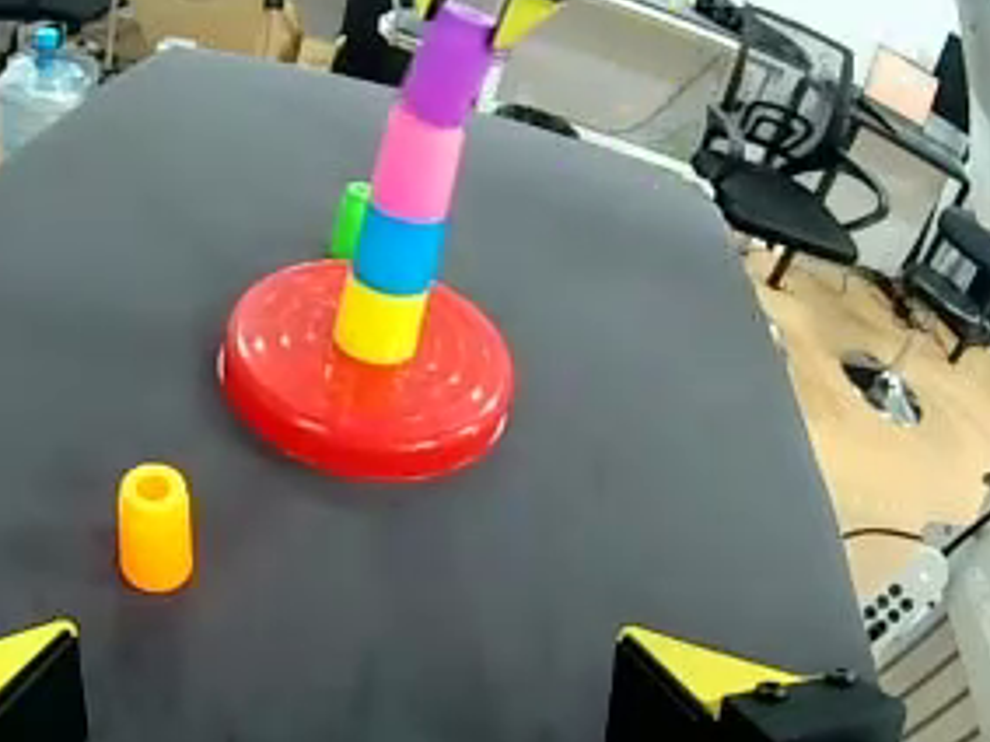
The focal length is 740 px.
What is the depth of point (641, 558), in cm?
37.1
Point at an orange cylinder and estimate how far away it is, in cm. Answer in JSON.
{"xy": [155, 495], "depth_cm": 28.9}
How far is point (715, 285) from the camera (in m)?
0.649
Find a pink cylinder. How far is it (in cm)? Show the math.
Location: (418, 162)
Endpoints: (405, 217), (428, 125)
Apparent size = sqrt((428 - 405)**2 + (217 - 125)**2) = 95 px
Physical size ~ 4.8 cm
Depth = focal length * physical size / apparent size = 740 * 4.8 / 95 = 37.4 cm
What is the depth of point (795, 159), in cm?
228.0
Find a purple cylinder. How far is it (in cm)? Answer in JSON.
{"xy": [449, 68], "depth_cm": 31.9}
